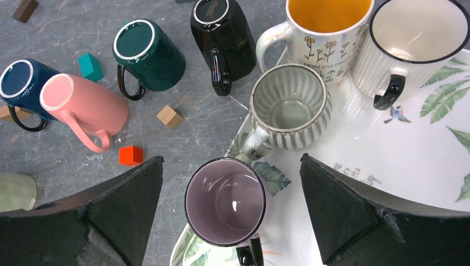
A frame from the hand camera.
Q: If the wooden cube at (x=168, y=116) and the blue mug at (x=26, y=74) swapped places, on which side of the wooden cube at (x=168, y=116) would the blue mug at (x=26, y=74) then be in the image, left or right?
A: right
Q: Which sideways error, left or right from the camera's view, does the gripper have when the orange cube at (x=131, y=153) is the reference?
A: right
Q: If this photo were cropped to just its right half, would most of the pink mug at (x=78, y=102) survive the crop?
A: no
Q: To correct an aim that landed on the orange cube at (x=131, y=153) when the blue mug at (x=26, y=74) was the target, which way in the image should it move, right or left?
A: left
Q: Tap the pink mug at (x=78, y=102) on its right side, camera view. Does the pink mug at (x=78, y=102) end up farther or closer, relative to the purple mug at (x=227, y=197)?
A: farther
